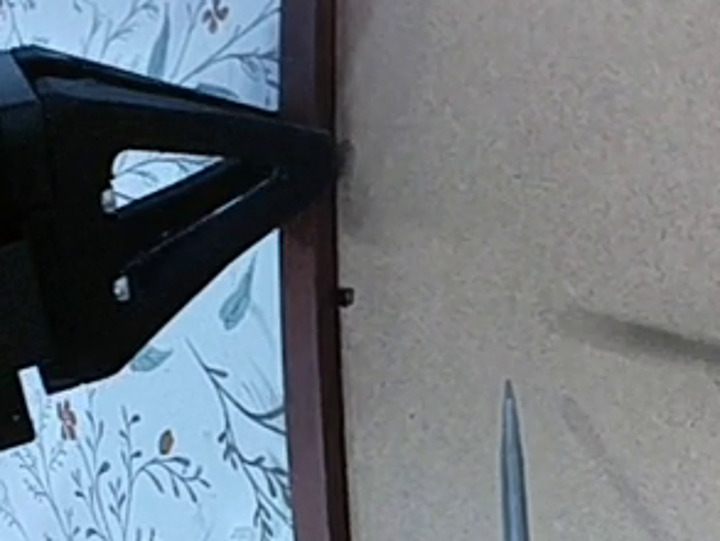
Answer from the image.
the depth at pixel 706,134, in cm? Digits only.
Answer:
15.3
